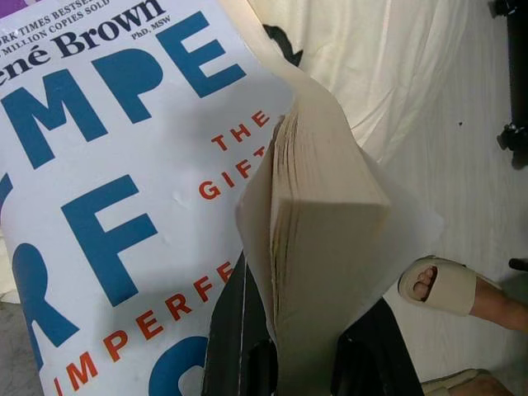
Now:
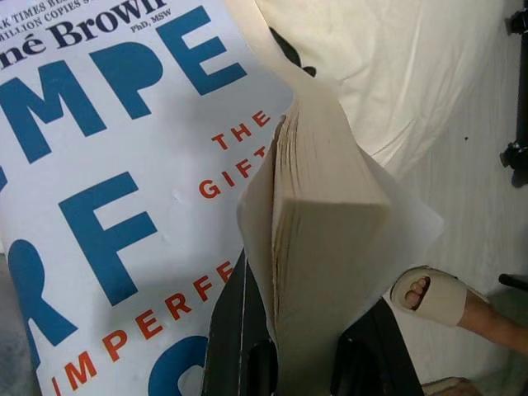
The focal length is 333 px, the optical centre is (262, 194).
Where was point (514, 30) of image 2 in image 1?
[499, 13]
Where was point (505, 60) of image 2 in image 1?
[492, 43]
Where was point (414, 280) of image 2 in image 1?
[421, 271]
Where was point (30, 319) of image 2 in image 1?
moved
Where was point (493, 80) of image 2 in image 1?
[482, 63]
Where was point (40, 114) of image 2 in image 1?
moved
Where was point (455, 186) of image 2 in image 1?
[454, 172]
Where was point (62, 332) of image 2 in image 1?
moved
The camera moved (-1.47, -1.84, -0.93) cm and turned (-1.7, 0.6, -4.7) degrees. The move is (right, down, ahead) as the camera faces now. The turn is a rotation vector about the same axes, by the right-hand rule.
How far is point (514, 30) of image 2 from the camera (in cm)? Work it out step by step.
Match in image 1: (499, 13)
Lens distortion: small
Without the rotation = (499, 13) rotated by (1.7, -0.6, 4.7) degrees = (512, 22)
Shift in y = 22 - 30 = -8 px, too small to triangulate
Estimated depth: about 84.3 cm
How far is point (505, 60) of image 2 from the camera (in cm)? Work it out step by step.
Match in image 1: (492, 43)
Lens distortion: small
Without the rotation = (492, 43) rotated by (1.7, -0.6, 4.7) degrees = (502, 52)
Shift in y = 52 - 60 = -8 px, too small to triangulate
Estimated depth: about 84.2 cm
